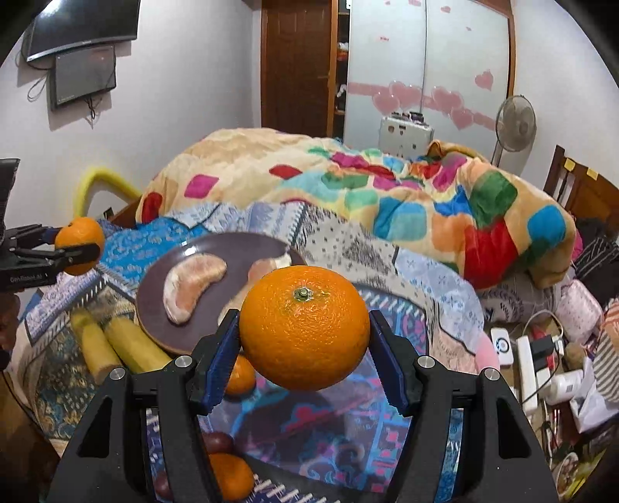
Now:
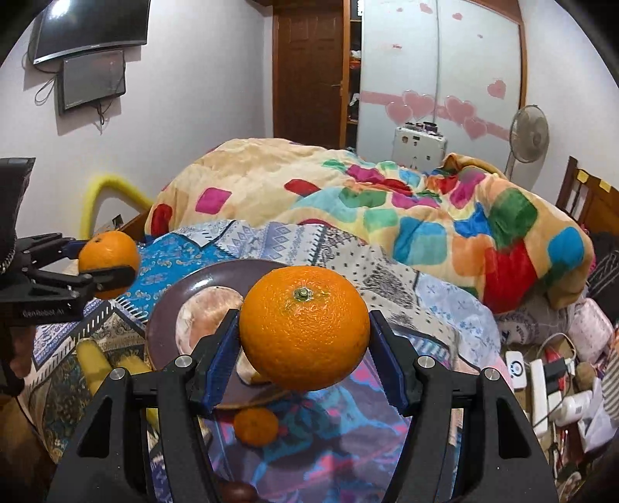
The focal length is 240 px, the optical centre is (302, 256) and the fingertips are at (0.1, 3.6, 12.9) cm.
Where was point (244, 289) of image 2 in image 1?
[228, 257]
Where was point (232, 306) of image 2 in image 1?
[216, 271]
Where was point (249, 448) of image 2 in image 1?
[229, 399]
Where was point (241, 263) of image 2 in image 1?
[226, 236]
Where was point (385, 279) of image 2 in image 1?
[362, 249]
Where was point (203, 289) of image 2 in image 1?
[189, 257]
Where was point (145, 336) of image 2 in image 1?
[135, 303]
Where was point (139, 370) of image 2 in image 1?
[128, 327]
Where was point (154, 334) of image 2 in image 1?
[143, 299]
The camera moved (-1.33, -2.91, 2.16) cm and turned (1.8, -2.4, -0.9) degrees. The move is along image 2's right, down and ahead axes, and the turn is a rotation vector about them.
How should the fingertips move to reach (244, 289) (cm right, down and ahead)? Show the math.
Match in image 1: (228, 257)
Lens distortion: small
Corrected for the turn = (228, 257) rotated by (-1.8, 2.4, 0.9) degrees = (239, 263)
Disparity in y = 263 - 289 = -26 px
Pixels from centre = 263 - 256 = 7 px
Depth = (focal length * move down - pixels from centre * move ahead) / disparity = (240 * (-2.91) - 7 * 2.16) / (-26) = (-698.4 - 15.12) / (-26) = -713.52 / (-26) = 27.4 cm
Right of the camera: about -6.8 cm
Down from the camera: about 3.8 cm
Offset = (right, down, depth) - fingertips = (-6.8, 3.8, 27.4) - (0.1, 3.6, 12.9) = (-6.9, 0.2, 14.5) cm
Between the fingers? no
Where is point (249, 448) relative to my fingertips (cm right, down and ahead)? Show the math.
Match in image 1: (229, 399)
Lens distortion: too large to triangulate
Depth: about 13.7 cm
Right of the camera: about -4.1 cm
Down from the camera: about 14.8 cm
Offset = (right, down, depth) - fingertips = (-4.1, 14.8, 13.7) - (0.1, 3.6, 12.9) = (-4.2, 11.2, 0.8) cm
Between the fingers? no
